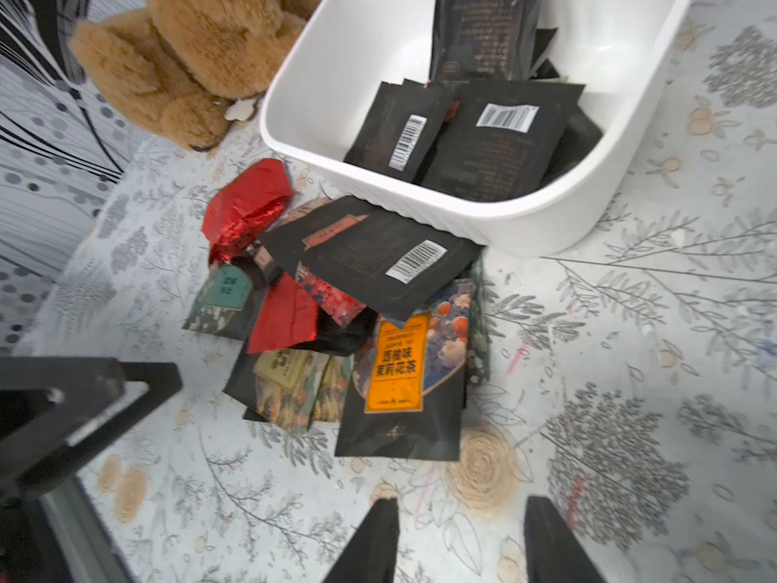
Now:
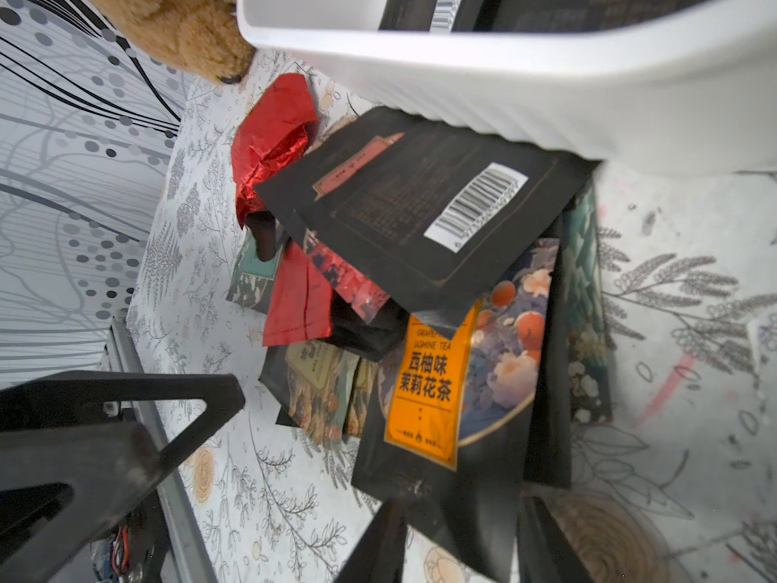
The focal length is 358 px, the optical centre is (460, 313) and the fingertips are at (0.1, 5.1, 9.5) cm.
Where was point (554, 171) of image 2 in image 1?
[461, 247]
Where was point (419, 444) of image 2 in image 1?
[393, 405]
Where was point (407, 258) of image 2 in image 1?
[375, 285]
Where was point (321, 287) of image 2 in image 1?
[307, 307]
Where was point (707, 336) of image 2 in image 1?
[532, 333]
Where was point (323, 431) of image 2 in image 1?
[292, 419]
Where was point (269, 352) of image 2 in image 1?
[236, 367]
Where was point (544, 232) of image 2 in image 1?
[457, 276]
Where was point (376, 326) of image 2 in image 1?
[349, 332]
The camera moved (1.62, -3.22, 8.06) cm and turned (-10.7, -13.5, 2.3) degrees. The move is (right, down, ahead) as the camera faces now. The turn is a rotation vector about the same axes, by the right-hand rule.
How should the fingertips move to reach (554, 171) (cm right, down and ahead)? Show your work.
Same point in image 1: (461, 247)
Lens distortion: small
With the camera's turn undone = (461, 247) rotated by (10.7, 13.5, -2.3) degrees = (545, 169)
Shift in x = 545 - 554 = -9 px, too small to triangulate
Estimated depth ≈ 11.4 cm
Right of the camera ≈ 3.0 cm
Down from the camera ≈ -4.2 cm
Offset = (right, down, depth) - fingertips = (3.0, -4.2, 11.4) - (0.1, 5.1, 9.5) = (2.9, -9.3, 1.9) cm
Is that point where the fingertips would close? no
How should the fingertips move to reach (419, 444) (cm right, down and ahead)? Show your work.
Same point in image 1: (393, 405)
Lens distortion: small
With the camera's turn undone = (393, 405) rotated by (10.7, 13.5, -2.3) degrees = (481, 336)
Shift in y = 336 - 444 = -108 px
Pixels from centre = 336 - 313 = 23 px
Depth = (focal length * move down - pixels from centre * move ahead) / shift = (358 * (-3.22) - 23 * 8.06) / (-108) = (-1152.76 - 185.38) / (-108) = -1338.14 / (-108) = 12.4 cm
Right of the camera ≈ -1.4 cm
Down from the camera ≈ 4.3 cm
Offset = (right, down, depth) - fingertips = (-1.4, 4.3, 12.4) - (0.1, 5.1, 9.5) = (-1.5, -0.8, 2.9) cm
Is that point where the fingertips would close? no
